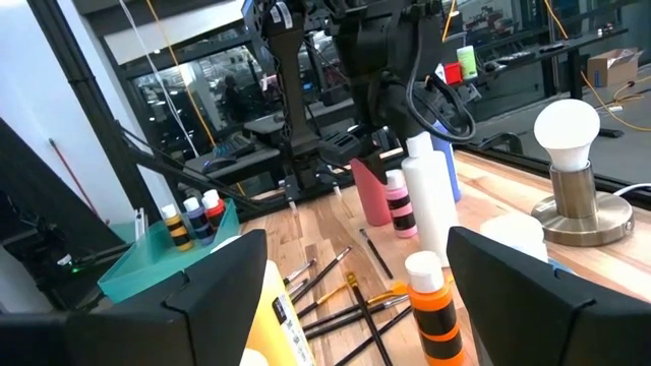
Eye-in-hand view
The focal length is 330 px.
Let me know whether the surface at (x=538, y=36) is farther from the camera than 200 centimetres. Yes
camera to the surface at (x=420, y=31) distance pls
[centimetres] 30.1 centimetres
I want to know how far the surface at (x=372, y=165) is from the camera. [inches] 16.8 inches
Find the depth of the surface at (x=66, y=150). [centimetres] 298.8 centimetres
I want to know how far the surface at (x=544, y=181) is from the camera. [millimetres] 523 millimetres
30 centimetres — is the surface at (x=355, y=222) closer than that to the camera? No
